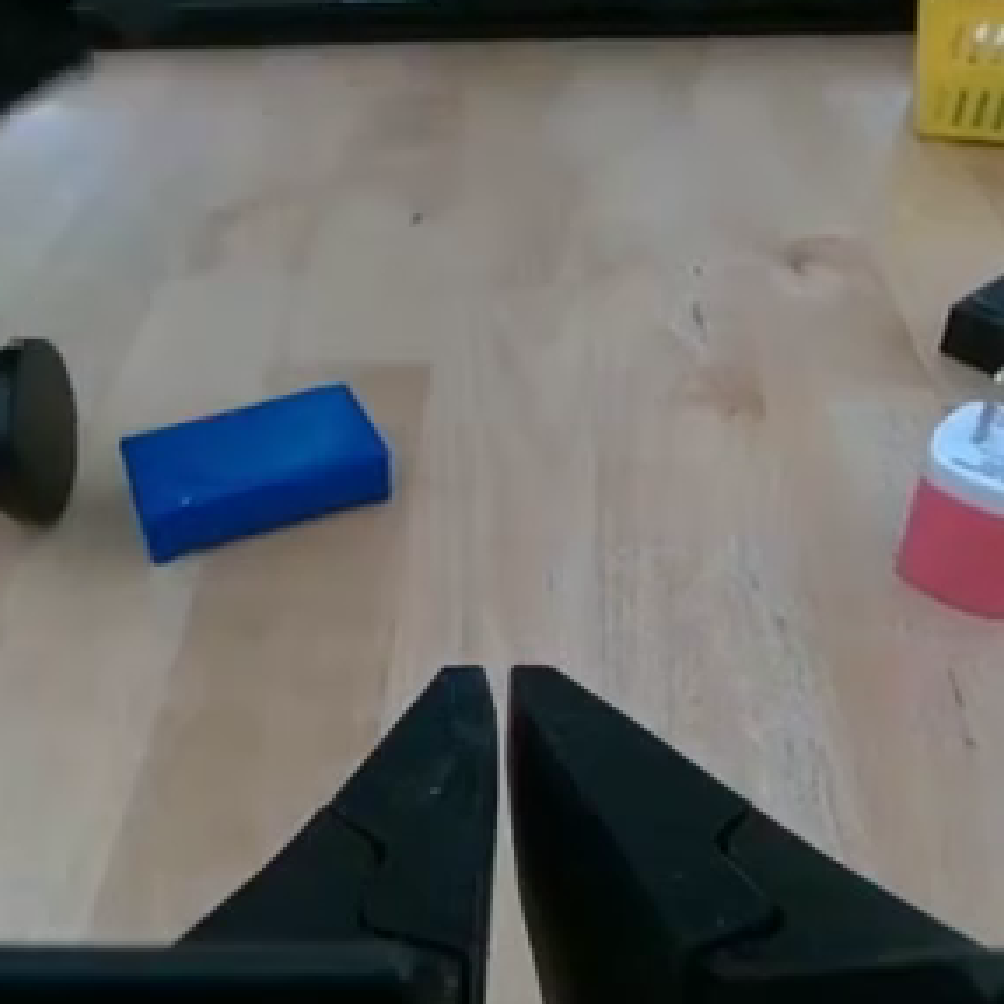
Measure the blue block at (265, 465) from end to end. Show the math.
Physical size ~ 6.2 cm
Endpoints: (134, 503), (380, 434)
Size in the image = sqrt((380 - 134)**2 + (503 - 434)**2) = 255 px
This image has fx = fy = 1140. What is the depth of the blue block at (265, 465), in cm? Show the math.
Distance = focal length * physical size / size in the image = 1140 * 6.2 / 255 = 27.7 cm
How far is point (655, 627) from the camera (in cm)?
24.9
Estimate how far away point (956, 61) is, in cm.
41.2
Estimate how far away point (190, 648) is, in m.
0.253
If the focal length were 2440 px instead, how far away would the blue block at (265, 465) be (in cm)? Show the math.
Distance = focal length * physical size / size in the image = 2440 * 6.2 / 255 = 59.3 cm
